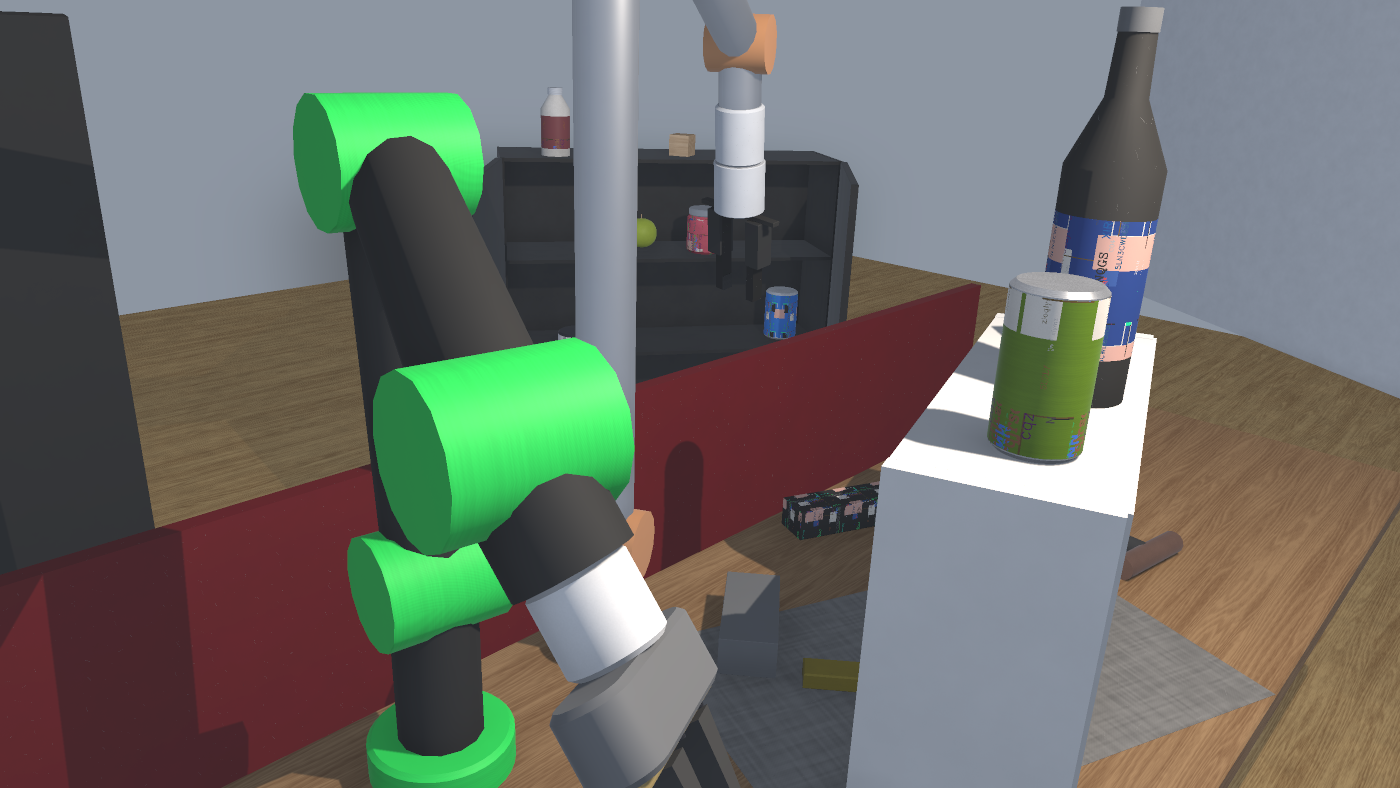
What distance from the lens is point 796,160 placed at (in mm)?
2096

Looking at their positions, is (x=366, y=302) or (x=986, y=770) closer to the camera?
(x=366, y=302)

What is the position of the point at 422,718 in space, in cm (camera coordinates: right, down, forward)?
(-20.7, 24.2, 73.5)

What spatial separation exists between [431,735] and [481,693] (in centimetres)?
4.7

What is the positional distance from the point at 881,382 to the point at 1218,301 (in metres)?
4.073

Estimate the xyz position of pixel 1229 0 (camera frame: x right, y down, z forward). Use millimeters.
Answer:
(2585, -1921, 4816)

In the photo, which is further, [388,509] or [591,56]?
[591,56]

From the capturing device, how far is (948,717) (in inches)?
27.68

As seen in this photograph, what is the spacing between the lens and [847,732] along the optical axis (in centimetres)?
84.3

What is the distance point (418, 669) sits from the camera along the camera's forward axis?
72.0cm

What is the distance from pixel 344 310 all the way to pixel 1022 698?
14.613ft

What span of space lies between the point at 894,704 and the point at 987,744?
0.225 ft

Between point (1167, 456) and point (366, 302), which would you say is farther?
point (1167, 456)

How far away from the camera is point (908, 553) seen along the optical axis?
2.225ft

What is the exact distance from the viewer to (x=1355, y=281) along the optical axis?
13.763 feet

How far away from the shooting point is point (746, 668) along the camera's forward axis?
0.908 m

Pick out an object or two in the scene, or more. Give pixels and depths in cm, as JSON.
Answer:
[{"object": "bottle", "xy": [1115, 196], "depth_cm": 73.6}]

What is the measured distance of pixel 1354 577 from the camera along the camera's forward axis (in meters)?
1.159
